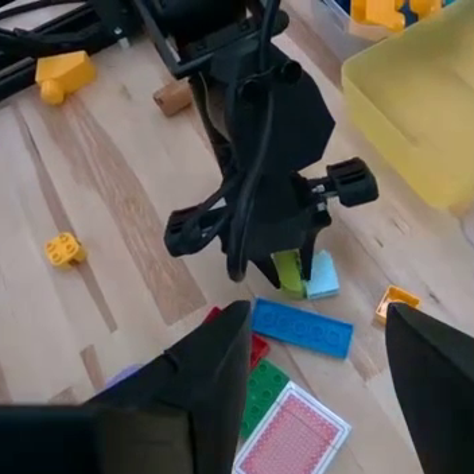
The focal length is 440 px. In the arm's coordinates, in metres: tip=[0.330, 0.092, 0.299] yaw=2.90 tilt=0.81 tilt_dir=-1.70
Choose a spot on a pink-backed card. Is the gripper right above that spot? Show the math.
Pink-backed card: at (292, 438)
Spot straight below the gripper: (331, 412)
Offset right in the image: about -0.033 m
Offset up in the image: about -0.021 m
Image right, in the arm's axes = (cos(yaw), sin(yaw)) = (cos(2.90), sin(2.90)) = (-0.971, 0.239)
Image up, in the arm's axes = (-sin(yaw), cos(yaw)) = (-0.239, -0.971)
Move = offset right * image right + offset up * image up = -0.033 * (-0.971, 0.239) + (-0.021) * (-0.239, -0.971) = (0.037, 0.013) m
Goal = tip + move = (0.330, 0.092) + (0.037, 0.013) = (0.367, 0.105) m
Length of the move = sqrt(0.037^2 + 0.013^2) = 0.039 m
Lined up (within 0.02 m)? 0.039 >= 0.02, so no
